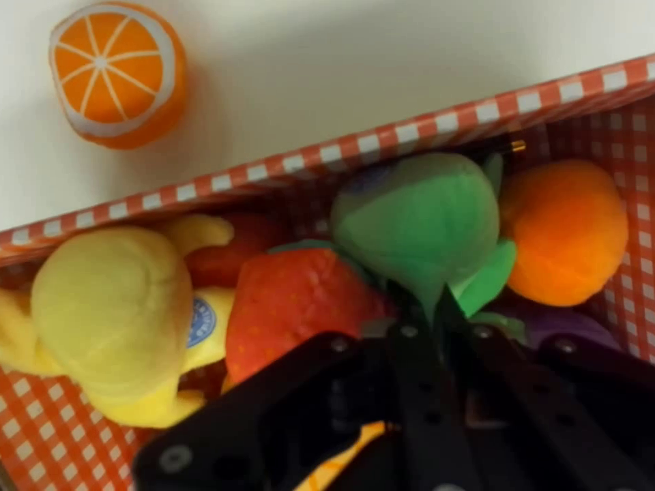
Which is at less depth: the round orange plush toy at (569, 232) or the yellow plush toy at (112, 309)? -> yellow plush toy
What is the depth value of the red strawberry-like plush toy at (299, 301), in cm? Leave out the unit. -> 15.6
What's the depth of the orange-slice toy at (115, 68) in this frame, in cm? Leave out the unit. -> 18.4
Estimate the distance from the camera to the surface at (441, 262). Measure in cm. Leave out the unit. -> 15.2
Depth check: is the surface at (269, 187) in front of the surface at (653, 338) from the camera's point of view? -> yes
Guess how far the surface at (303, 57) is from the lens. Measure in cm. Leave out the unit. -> 21.9
